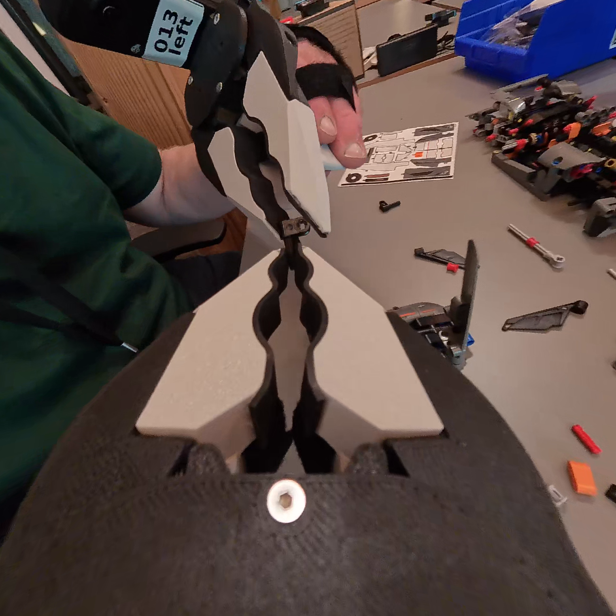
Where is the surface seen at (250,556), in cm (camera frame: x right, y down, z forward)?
(-0.8, 3.4, 4.7)

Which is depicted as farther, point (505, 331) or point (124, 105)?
point (124, 105)

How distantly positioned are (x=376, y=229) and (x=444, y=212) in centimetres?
7.7

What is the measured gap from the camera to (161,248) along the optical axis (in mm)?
576

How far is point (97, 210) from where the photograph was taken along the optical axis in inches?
11.21

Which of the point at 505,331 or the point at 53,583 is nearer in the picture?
the point at 53,583

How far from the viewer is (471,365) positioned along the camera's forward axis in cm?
24.9

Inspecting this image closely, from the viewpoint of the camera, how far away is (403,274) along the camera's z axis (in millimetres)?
319

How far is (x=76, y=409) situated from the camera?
236 mm

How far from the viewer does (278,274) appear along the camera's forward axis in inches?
4.60

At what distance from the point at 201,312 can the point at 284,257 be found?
42 millimetres

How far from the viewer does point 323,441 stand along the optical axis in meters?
0.24

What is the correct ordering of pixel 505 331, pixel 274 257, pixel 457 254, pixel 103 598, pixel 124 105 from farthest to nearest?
1. pixel 124 105
2. pixel 457 254
3. pixel 505 331
4. pixel 274 257
5. pixel 103 598

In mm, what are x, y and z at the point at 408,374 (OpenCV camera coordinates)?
(23, 15, 79)

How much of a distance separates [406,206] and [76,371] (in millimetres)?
373

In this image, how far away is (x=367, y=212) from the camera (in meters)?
0.40

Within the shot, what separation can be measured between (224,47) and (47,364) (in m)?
0.24

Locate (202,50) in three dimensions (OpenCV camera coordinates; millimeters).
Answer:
(-67, -165, 185)

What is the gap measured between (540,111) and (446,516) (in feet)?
1.57

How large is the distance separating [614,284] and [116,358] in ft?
1.33

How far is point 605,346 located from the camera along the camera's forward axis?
234 millimetres

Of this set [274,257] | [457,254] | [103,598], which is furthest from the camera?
[457,254]
